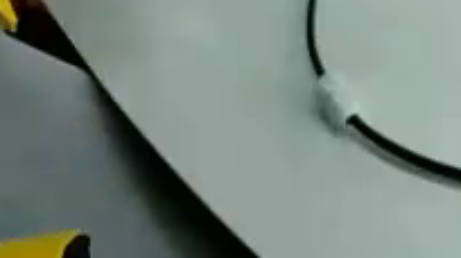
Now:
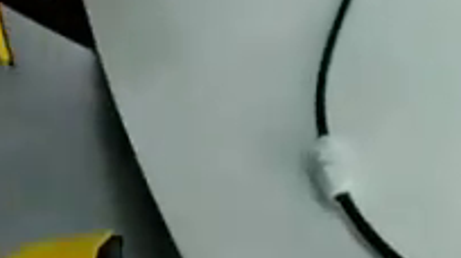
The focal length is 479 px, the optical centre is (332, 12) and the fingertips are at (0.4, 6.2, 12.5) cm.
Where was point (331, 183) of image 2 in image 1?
[341, 109]
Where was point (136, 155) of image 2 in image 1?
[145, 137]
